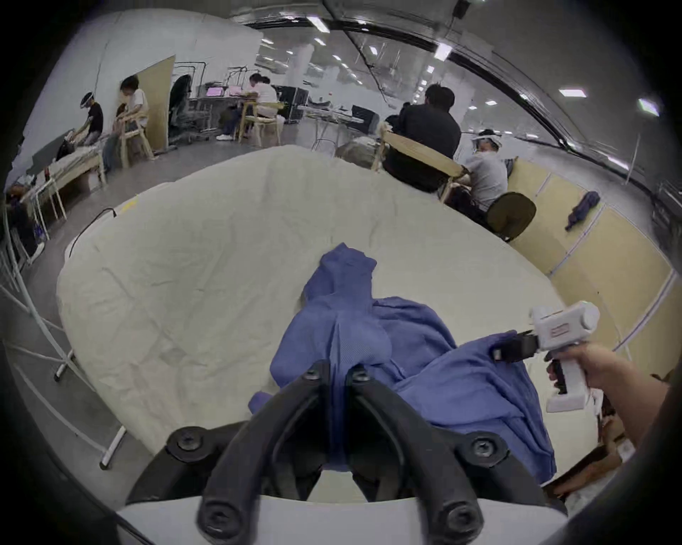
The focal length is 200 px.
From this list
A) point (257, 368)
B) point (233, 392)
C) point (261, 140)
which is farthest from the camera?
point (261, 140)

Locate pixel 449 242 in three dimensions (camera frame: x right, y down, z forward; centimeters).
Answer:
(34.8, -10.0, 58.7)

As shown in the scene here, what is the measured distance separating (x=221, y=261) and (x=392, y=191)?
0.695 meters

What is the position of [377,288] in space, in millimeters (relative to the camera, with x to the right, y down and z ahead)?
(63, 27, 348)

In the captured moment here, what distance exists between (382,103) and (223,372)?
309.88 inches

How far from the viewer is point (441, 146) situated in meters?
0.930

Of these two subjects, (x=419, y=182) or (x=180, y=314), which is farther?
(x=419, y=182)

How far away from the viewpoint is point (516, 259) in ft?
2.651

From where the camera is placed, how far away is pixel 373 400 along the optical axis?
0.238ft

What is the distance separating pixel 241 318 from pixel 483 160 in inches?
72.49

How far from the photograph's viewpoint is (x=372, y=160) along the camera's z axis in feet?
5.581

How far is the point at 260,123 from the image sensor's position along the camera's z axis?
7.382 ft

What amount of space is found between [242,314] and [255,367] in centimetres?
7.5

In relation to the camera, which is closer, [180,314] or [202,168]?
[180,314]

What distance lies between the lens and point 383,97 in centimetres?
502.4

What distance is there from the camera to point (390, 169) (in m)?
1.140

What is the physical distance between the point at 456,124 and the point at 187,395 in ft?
5.211

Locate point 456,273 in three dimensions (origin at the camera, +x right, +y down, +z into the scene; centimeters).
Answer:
(29.8, 0.1, 46.8)

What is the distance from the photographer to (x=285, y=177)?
569 mm

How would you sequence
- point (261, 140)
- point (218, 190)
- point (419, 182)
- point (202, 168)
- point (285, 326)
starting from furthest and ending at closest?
point (261, 140) > point (202, 168) > point (419, 182) > point (218, 190) > point (285, 326)

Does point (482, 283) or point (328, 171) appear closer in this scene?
point (482, 283)

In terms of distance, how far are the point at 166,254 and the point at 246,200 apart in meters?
0.230

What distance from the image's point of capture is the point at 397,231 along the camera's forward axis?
517 millimetres
